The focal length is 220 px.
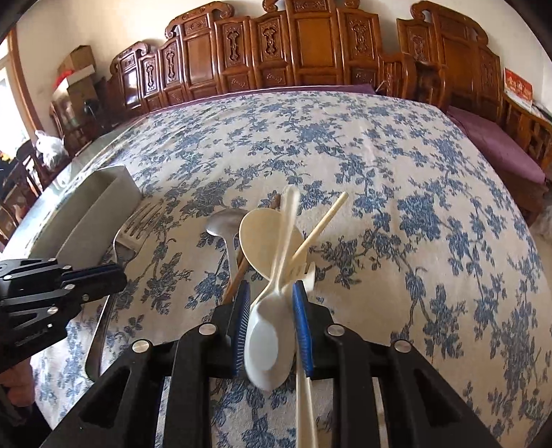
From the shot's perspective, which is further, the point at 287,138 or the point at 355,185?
the point at 287,138

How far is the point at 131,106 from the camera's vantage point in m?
1.339

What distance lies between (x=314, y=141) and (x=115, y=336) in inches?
13.23

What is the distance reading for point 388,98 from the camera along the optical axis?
45.4 cm

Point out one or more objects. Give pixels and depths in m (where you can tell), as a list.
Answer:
- pale chopstick [321, 225]
- purple-cushioned bench [498, 146]
- blue floral cloth [380, 171]: 0.237 m
- white plastic spoon [269, 336]: 0.111 m
- metal spoon [224, 223]: 0.208 m

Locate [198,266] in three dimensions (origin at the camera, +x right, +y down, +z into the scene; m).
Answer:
(-0.066, 0.037, 0.180)

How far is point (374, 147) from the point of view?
278mm

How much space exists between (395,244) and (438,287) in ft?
0.174

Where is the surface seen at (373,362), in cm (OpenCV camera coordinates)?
(3.5, 4.9, 6.2)

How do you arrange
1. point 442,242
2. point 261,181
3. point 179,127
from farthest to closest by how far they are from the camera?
point 179,127 > point 261,181 > point 442,242

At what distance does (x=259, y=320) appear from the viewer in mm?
116

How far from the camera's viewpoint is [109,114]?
4.492 ft

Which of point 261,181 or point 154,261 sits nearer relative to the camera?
point 154,261

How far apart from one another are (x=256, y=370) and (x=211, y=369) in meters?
0.048

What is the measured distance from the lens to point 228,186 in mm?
254

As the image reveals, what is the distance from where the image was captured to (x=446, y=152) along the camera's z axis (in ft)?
0.858

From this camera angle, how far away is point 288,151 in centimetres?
28.9

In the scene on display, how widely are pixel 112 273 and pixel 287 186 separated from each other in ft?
0.621
